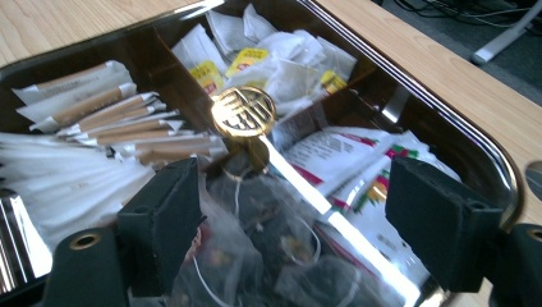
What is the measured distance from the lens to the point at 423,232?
0.258 ft

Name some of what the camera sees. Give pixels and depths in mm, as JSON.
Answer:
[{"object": "gold knob", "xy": [244, 111], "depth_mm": 142}]

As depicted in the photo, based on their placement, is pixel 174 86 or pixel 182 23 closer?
pixel 182 23

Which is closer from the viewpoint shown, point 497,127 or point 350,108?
point 350,108

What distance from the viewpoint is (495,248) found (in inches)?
2.49

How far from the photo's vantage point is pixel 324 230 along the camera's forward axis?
14.8cm

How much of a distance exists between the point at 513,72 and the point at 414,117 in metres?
1.578

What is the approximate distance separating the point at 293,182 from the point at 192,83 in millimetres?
103

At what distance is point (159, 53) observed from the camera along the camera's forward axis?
0.225 m

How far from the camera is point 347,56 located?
22.6 cm

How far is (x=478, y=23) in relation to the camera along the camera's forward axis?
151.2 centimetres

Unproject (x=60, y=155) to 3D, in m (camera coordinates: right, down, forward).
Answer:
(-0.118, 0.001, 0.155)

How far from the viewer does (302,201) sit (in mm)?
150

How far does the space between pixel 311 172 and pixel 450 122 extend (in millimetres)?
104

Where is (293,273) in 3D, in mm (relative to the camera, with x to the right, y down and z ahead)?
(11, 57, 132)

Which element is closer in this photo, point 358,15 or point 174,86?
point 174,86

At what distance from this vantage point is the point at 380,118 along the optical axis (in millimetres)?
234
